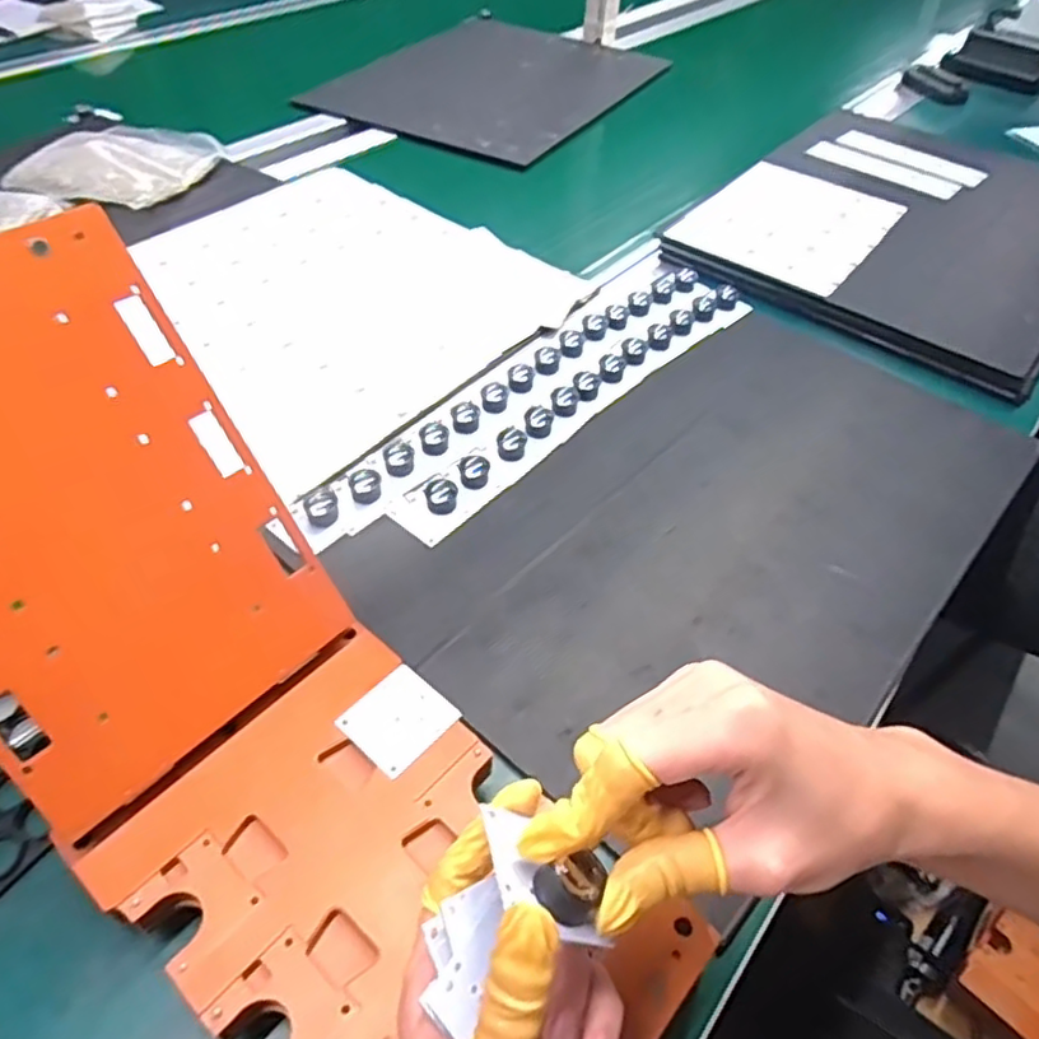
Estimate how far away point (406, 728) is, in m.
0.39
